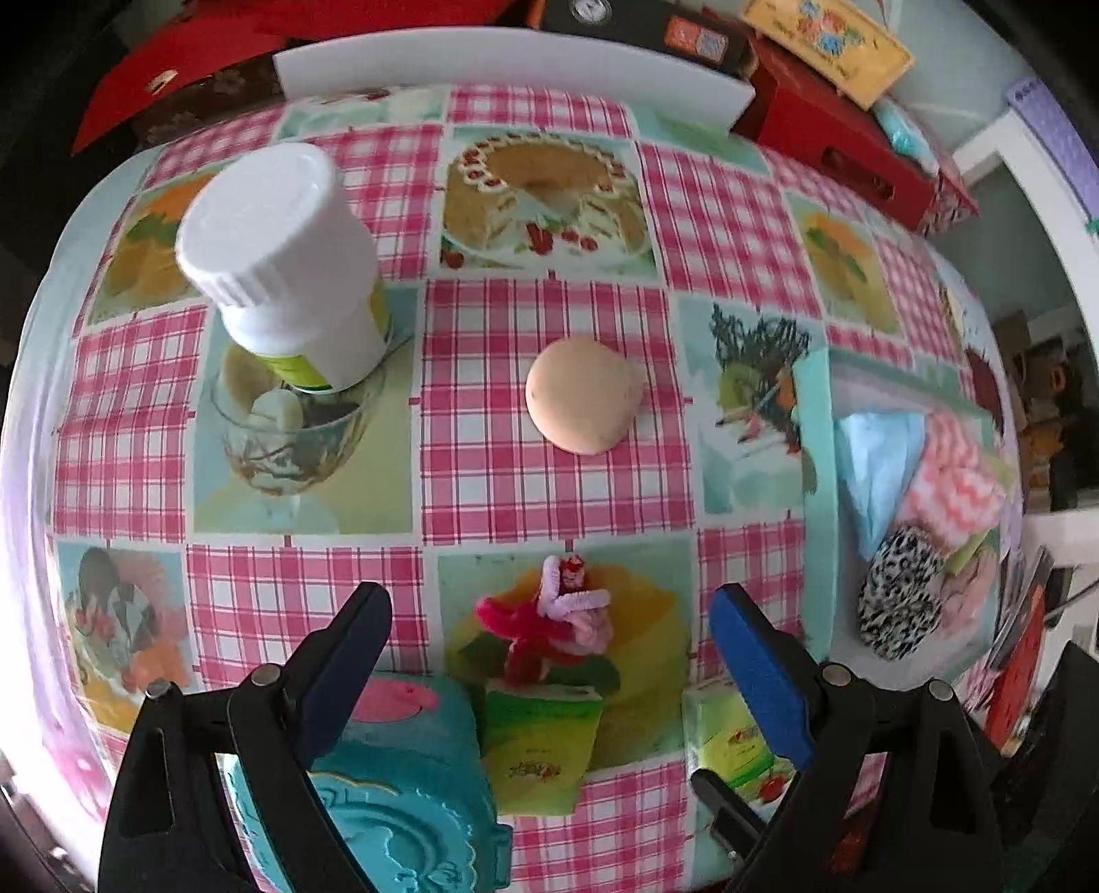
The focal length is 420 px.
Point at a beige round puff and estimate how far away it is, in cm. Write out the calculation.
Location: (584, 395)
Edge pixels: (530, 368), (633, 422)
Span in the image = √((633 - 530)² + (422 - 368)²) = 116 px
Physical span ≈ 5.0 cm
Depth = focal length × physical span / span in the image = 420 × 5.0 / 116 = 18.1 cm
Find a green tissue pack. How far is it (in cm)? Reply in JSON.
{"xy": [542, 742], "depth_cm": 14.4}
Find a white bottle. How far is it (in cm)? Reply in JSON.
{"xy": [288, 261], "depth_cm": 7.9}
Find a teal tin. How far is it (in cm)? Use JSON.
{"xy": [384, 790], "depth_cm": 7.6}
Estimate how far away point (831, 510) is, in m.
0.17
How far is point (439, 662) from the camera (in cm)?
16.3
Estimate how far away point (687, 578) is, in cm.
18.5
